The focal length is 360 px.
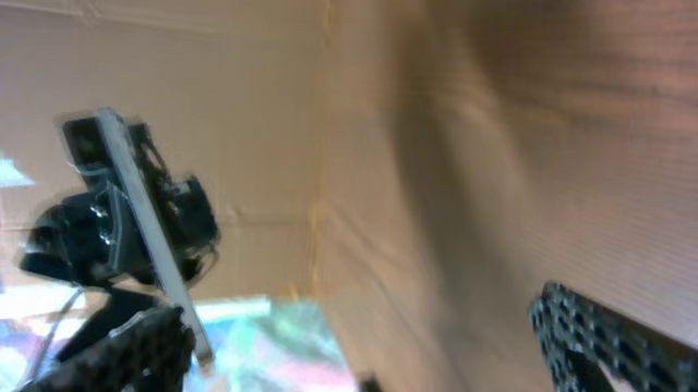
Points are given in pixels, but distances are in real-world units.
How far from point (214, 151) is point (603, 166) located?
2.132 ft

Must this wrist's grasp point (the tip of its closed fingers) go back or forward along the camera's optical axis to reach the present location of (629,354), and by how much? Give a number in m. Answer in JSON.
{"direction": "back", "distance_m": 0.031}

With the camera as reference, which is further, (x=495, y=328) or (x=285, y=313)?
(x=285, y=313)

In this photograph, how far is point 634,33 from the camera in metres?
0.187

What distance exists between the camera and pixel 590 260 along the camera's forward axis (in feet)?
0.693

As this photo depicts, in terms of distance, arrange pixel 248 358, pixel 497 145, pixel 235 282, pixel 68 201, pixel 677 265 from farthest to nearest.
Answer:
pixel 248 358 → pixel 235 282 → pixel 497 145 → pixel 68 201 → pixel 677 265

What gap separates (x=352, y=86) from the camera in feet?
1.933

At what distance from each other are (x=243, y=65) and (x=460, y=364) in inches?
23.96

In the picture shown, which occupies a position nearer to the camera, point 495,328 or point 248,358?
point 495,328

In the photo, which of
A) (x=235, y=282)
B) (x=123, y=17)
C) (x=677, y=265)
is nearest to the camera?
(x=677, y=265)

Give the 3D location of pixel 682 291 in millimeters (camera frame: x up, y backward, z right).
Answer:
(-47, -169, 162)

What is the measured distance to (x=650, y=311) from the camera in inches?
7.15

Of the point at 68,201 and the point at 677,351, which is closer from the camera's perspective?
the point at 677,351

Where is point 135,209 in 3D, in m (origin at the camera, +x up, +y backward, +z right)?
(-0.011, -0.244, -0.146)

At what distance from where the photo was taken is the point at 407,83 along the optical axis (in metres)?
0.419

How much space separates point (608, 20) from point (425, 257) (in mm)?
257

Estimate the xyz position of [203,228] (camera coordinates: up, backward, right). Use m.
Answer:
(-0.026, -0.272, -0.109)

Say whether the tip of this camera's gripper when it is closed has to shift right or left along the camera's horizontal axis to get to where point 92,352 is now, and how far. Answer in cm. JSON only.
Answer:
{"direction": "left", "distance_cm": 4.9}

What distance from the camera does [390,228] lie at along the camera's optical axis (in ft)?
1.521

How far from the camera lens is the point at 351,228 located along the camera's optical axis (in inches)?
23.72

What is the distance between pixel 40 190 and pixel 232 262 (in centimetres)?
37.1

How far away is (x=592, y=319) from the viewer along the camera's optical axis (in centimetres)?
7.3

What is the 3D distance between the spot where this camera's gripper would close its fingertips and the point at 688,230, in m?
0.179

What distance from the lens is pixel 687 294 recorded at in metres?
0.167

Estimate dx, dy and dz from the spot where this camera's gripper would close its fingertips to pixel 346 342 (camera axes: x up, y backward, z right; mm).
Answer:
(-231, -538, 1)

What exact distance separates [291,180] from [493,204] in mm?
544

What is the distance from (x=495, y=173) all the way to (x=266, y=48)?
542 mm
